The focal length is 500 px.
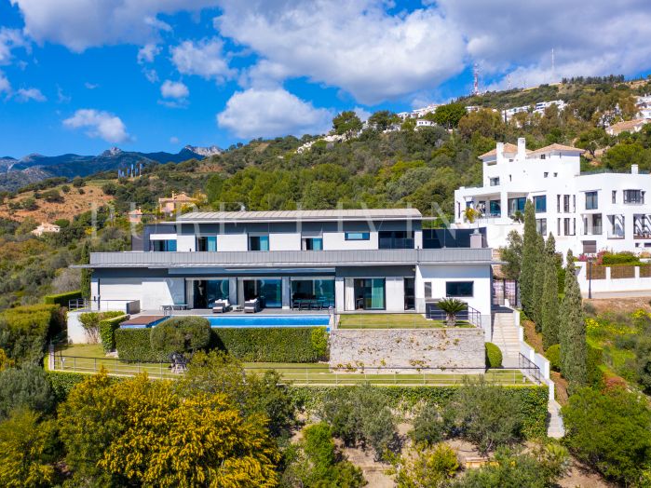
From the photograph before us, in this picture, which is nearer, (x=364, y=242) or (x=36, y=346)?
(x=36, y=346)

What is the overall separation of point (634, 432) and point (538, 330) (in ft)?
33.5

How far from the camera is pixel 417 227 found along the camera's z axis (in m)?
28.0

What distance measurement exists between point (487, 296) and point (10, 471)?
68.4ft

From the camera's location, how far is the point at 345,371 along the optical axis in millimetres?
20308

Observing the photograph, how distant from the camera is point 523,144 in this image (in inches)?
1766

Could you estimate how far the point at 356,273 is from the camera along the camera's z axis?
26300 millimetres

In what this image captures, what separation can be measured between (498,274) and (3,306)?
35816mm

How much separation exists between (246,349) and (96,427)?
7.91 meters

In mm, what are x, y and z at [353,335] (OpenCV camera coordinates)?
(1125, 3762, 20422)

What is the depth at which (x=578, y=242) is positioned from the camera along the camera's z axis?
37843 millimetres

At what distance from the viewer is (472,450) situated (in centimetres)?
1764

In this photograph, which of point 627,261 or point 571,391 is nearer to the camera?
point 571,391

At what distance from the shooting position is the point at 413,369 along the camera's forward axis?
66.7 ft

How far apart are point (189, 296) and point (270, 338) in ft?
24.7

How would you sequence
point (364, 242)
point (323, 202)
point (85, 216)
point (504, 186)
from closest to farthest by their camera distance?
point (364, 242) < point (504, 186) < point (323, 202) < point (85, 216)

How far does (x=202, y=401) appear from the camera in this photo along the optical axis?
1524 cm

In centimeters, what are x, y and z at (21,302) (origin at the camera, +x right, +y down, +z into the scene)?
(-2272, 436, 3589)

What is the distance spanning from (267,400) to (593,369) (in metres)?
14.4

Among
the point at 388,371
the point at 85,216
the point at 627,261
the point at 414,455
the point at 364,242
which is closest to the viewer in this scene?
the point at 414,455

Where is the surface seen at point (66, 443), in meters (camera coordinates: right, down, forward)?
(-8.11, 6.26, 15.10)

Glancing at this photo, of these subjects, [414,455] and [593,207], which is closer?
[414,455]

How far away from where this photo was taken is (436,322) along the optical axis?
22273 millimetres
